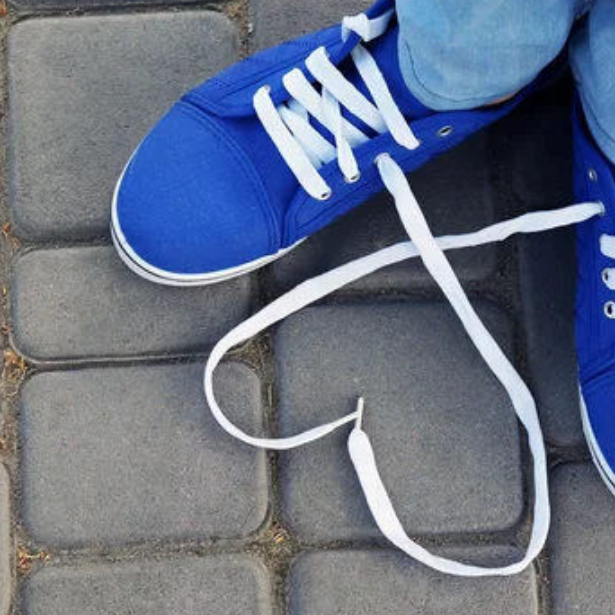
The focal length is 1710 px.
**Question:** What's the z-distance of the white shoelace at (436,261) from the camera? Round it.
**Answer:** That's 81 centimeters.

